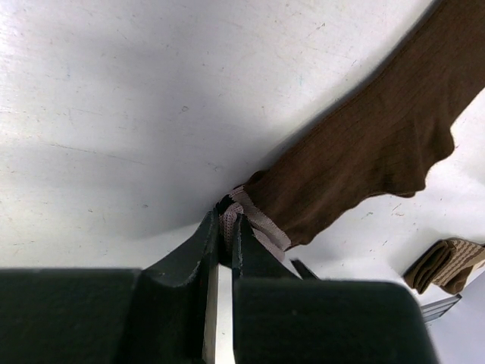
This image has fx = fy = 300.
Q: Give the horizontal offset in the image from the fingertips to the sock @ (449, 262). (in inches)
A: 9.3 right
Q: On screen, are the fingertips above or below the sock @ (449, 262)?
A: above
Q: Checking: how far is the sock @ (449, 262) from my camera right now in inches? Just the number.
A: 12.9
